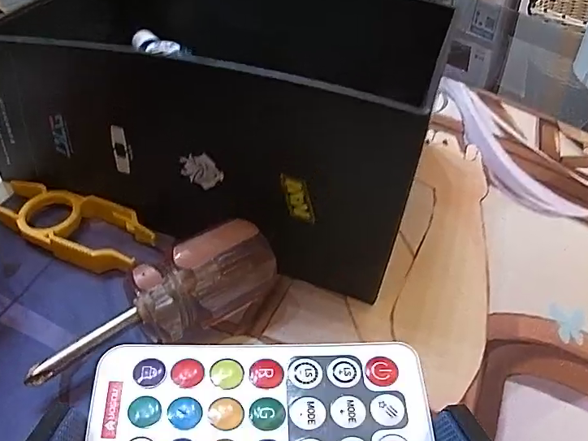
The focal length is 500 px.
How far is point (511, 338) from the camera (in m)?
0.160
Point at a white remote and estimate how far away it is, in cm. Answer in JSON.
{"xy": [211, 417], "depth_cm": 11.8}
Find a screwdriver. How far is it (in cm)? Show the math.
Position in the image: (220, 271)
Endpoints: (26, 384), (269, 245)
Apparent size = sqrt((269 - 26)^2 + (384 - 245)^2) = 280 px
True size ≈ 8.4 cm
Depth = focal length * true size / apparent size = 500 * 8.4 / 280 = 15.0 cm
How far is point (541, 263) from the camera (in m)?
0.185
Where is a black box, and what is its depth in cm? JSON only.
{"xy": [292, 124], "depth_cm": 13.0}
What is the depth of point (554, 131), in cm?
26.1
